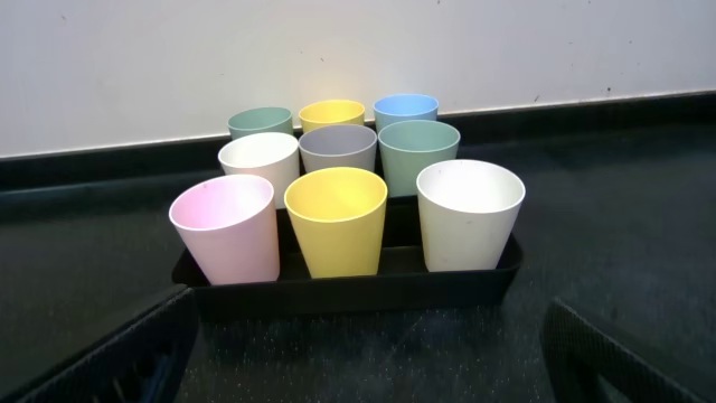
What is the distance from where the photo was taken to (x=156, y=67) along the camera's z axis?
0.446 meters

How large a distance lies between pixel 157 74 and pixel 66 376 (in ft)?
1.563

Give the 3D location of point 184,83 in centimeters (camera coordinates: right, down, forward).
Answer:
(-21.0, -15.1, 45.6)

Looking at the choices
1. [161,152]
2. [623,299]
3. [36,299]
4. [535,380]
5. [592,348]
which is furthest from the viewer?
[161,152]

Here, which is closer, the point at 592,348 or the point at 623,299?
the point at 592,348

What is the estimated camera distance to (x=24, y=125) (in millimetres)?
475

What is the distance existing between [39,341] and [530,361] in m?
0.366

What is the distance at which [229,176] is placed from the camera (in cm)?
29.0

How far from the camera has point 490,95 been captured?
18.43 inches

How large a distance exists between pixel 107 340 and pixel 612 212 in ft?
1.391

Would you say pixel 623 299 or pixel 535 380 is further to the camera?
pixel 623 299

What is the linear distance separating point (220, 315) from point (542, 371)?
0.754 ft

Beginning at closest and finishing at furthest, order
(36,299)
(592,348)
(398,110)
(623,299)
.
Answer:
1. (592,348)
2. (623,299)
3. (36,299)
4. (398,110)

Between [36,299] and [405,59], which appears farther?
[405,59]

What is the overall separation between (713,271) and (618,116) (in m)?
0.272

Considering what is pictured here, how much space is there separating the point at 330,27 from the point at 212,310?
1.094 ft

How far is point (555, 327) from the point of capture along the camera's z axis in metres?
0.091

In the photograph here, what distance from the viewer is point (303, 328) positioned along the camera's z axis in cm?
27.6

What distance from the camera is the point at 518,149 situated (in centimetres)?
47.9

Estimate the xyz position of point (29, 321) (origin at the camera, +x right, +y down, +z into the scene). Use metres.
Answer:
(-0.268, 0.100, 0.301)

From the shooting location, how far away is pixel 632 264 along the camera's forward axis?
30.1 cm

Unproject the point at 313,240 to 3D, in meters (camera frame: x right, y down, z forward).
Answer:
(-0.025, 0.026, 0.250)

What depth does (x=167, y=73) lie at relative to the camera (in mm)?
450
